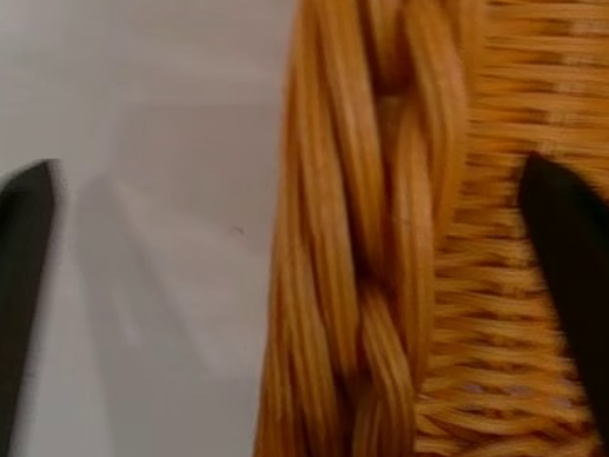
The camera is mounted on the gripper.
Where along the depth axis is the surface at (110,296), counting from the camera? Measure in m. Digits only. 0.145
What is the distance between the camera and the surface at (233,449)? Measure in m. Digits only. 0.167
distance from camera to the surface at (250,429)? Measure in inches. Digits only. 6.6
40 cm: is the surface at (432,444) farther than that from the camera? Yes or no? no
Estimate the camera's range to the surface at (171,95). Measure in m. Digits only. 0.137
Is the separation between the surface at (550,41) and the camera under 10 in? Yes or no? yes
